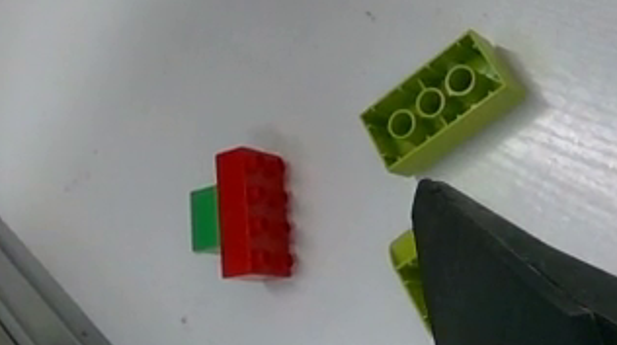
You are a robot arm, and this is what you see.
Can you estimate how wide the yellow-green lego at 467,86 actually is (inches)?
1.4 inches, roughly.
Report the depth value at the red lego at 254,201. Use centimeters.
About 37.5 centimeters from the camera.
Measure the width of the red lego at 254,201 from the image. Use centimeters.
Probably around 3.5 centimeters.
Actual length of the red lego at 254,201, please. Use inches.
Roughly 2.4 inches at its longest.
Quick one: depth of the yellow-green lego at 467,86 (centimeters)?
It's roughly 32.9 centimeters from the lens.
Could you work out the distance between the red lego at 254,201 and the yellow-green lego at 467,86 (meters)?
About 0.115 meters, straight-line.
